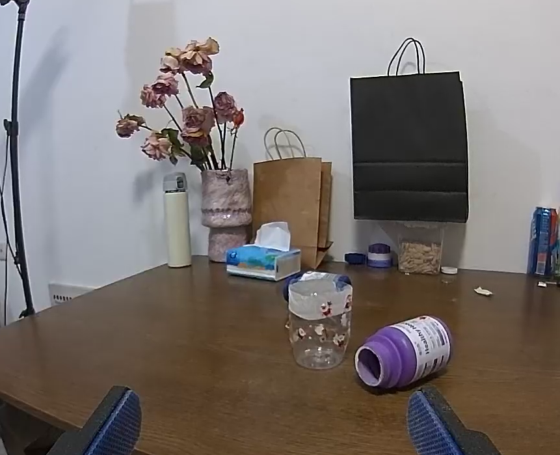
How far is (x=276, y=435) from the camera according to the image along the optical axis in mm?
307

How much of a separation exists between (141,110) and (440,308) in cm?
105.9

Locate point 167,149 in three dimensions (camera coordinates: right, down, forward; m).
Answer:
(-0.282, -0.203, 0.975)

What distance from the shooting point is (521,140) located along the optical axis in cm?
84.1

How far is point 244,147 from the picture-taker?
3.603 feet

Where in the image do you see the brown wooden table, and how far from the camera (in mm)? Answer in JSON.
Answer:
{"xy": [216, 424], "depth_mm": 323}

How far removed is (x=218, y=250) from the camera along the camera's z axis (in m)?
1.044

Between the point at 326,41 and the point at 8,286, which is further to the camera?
the point at 8,286

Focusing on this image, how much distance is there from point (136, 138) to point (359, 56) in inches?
29.06

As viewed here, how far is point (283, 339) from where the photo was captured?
0.524m

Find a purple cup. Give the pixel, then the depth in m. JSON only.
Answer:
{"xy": [404, 354], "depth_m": 0.358}

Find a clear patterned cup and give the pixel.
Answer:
(320, 330)

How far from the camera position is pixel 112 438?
0.086 meters

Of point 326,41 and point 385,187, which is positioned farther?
point 326,41

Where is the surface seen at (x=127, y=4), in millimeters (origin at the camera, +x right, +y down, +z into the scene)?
(-523, -807, 1185)

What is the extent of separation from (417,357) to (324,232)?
0.624 m

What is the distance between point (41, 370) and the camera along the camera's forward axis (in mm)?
413

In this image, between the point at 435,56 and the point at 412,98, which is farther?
the point at 435,56

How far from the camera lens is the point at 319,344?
424 millimetres

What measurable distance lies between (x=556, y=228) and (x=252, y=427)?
85.8 centimetres
